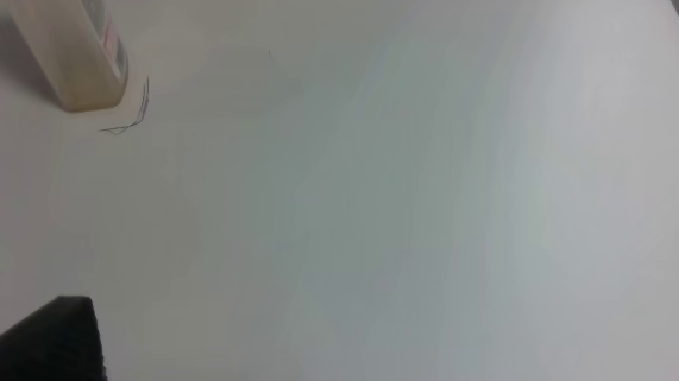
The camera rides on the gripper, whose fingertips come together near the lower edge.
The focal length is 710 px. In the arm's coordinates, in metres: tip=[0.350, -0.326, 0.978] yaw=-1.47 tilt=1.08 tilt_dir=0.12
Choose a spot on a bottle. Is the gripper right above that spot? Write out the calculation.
Bottle: at (56, 8)
Spot straight below the gripper: below the image
Gap right in the image ≈ -0.190 m
Gap up in the image ≈ 0.283 m
Image right, in the arm's axes = (cos(yaw), sin(yaw)) = (cos(-1.47), sin(-1.47)) = (0.101, -0.995)
Image up, in the arm's axes = (-sin(yaw), cos(yaw)) = (0.995, 0.101)
Move = gap right × image right + gap up × image up = -0.190 × (0.101, -0.995) + 0.283 × (0.995, 0.101) = (0.262, 0.218) m
Goal = tip + move = (0.350, -0.326) + (0.262, 0.218) = (0.612, -0.108) m
Length of the move = √(0.262² + 0.218²) = 0.341 m
Lined up (within 0.02 m)? 0.341 ≥ 0.02, so no
